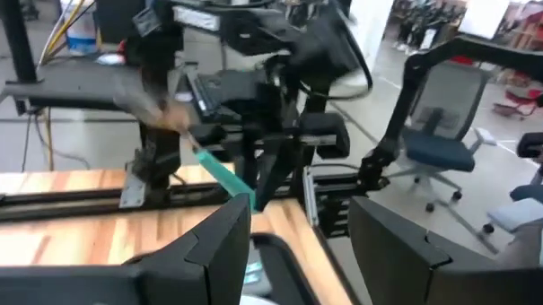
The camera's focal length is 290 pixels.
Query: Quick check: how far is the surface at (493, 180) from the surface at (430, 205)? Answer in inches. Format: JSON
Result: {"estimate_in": 42}
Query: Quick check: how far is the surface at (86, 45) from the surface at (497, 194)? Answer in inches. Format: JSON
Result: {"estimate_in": 128}
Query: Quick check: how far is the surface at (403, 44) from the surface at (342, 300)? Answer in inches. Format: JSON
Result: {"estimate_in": 204}
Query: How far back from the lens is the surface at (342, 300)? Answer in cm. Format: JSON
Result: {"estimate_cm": 58}
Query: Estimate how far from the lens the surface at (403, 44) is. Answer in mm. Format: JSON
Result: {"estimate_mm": 4844}
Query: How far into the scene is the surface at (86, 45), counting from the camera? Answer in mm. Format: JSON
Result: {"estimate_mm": 1121}
